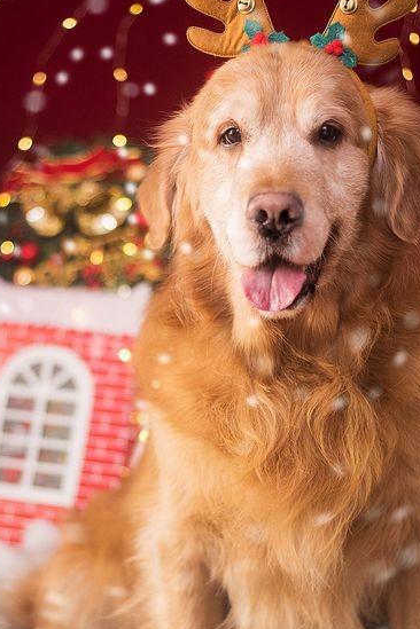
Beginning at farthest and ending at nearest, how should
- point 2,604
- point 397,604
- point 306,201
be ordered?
point 2,604
point 397,604
point 306,201

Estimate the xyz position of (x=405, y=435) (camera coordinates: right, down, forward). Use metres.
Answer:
(0.26, 0.16, 1.21)

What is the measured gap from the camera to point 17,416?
5.42ft

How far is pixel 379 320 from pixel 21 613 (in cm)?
84

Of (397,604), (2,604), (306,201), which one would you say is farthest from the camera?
(2,604)

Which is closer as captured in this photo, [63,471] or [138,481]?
[138,481]

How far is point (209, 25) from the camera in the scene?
150cm

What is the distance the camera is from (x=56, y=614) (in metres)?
1.50

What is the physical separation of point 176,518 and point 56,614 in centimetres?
40

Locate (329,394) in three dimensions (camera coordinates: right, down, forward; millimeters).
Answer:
(159, 107, 1203)

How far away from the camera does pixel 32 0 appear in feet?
5.35

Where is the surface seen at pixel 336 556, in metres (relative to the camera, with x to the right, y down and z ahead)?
(0.17, 0.32, 1.21)

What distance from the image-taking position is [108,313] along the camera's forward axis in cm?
179

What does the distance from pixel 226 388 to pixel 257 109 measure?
1.23ft

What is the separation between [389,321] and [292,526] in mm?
302

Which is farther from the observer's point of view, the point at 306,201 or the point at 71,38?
the point at 71,38

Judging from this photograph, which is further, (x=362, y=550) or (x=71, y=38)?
(x=71, y=38)

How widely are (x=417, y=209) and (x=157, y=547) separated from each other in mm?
594

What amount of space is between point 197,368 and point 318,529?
10.5 inches

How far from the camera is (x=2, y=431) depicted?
1.67 metres

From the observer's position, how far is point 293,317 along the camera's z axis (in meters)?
1.20

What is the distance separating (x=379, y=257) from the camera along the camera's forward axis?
122 cm

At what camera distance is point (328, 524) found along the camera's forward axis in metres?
1.20
